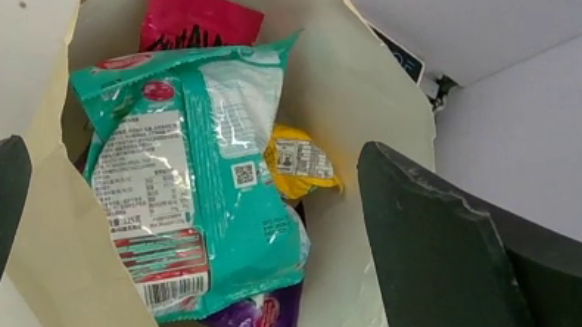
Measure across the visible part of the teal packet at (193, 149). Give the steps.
Actual size ≈ 14.7 cm
Edges: (183, 50), (212, 313)
Apparent size = √((212 - 183)² + (313 - 50)²) = 265 px
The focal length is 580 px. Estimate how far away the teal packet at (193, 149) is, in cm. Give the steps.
Depth = focal length × actual size / apparent size = 580 × 14.7 / 265 = 32.2 cm
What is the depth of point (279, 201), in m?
0.315
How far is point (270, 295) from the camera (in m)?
0.328
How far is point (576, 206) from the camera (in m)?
0.439
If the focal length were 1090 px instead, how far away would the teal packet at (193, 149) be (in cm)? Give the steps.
Depth = focal length × actual size / apparent size = 1090 × 14.7 / 265 = 60.5 cm
